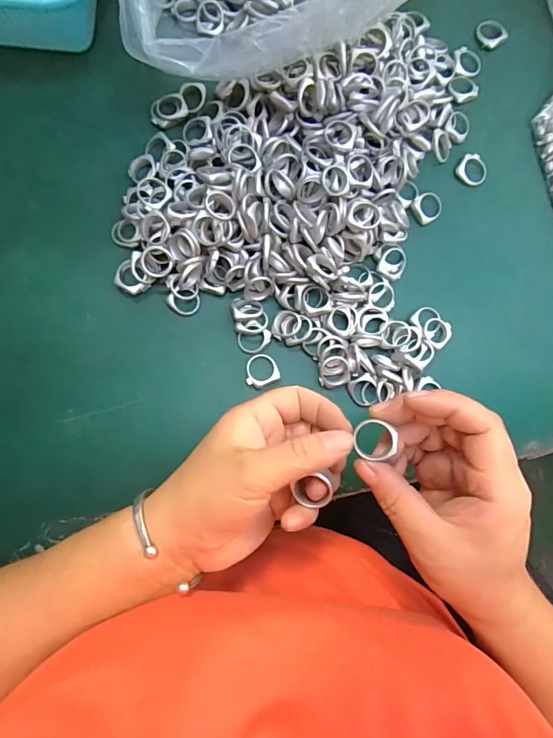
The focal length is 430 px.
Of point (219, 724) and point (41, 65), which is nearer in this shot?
point (219, 724)

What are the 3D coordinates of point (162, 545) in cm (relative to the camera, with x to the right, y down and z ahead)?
(-5.6, 8.7, 21.4)

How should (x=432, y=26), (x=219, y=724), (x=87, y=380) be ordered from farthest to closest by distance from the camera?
(x=432, y=26) > (x=87, y=380) > (x=219, y=724)

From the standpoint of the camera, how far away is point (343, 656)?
205mm

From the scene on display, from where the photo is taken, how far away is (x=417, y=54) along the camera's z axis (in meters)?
0.33

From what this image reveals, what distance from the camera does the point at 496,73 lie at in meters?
0.34

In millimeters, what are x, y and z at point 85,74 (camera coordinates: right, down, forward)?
(-143, -219, 323)

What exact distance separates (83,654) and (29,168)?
0.31 meters

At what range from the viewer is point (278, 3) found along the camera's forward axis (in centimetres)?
32.5

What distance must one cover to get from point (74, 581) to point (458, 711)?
184mm

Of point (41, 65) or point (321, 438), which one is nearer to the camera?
point (321, 438)

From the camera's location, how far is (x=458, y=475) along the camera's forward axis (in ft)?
0.75

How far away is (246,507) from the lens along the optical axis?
0.676 feet

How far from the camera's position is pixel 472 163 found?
1.096 ft

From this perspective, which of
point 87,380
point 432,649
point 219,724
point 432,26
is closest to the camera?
point 219,724

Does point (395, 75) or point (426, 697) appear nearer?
point (426, 697)

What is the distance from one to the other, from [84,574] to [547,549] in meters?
1.05

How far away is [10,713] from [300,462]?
5.92 inches

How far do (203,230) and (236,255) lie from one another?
1.09 inches

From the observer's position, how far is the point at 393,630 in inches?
8.82

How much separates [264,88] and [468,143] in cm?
16.3

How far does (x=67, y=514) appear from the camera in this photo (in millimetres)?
291

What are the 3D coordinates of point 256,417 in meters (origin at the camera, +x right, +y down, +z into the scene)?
(-0.011, 0.027, 0.241)
